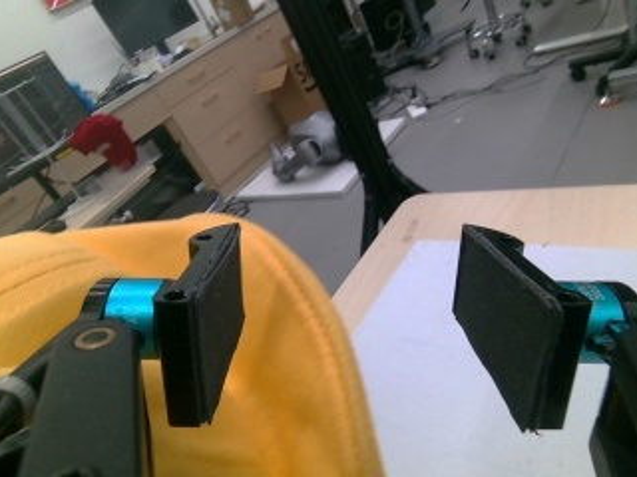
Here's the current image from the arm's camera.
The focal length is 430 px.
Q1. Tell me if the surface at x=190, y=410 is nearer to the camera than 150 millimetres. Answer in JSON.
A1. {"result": true}

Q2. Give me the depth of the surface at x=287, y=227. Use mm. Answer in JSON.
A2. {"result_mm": 2094}

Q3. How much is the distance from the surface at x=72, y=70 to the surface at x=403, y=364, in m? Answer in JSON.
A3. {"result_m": 3.077}

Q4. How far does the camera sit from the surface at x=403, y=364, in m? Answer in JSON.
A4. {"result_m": 0.341}

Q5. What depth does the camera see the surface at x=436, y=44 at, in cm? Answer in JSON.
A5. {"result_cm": 320.5}

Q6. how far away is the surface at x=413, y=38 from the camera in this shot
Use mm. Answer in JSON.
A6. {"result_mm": 3383}

